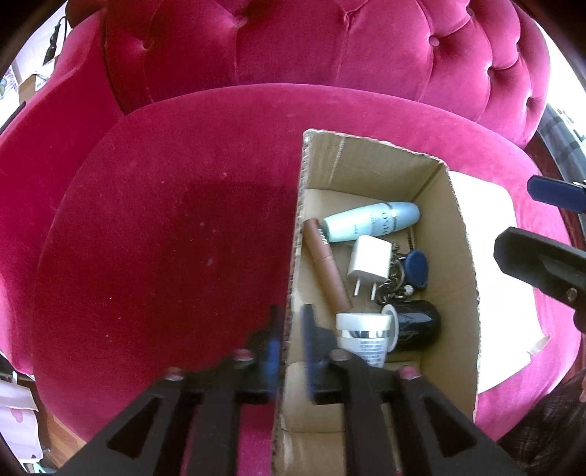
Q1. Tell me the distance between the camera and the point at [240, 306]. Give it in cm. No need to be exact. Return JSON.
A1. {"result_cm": 16}

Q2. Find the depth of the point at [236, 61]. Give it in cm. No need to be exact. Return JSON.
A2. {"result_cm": 28}

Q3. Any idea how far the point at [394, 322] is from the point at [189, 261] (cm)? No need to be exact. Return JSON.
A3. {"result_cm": 16}

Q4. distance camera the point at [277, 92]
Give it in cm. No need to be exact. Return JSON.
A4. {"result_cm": 29}

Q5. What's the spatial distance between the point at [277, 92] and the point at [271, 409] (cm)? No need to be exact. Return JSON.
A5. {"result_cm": 39}

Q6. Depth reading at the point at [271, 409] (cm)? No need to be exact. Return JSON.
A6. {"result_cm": 13}

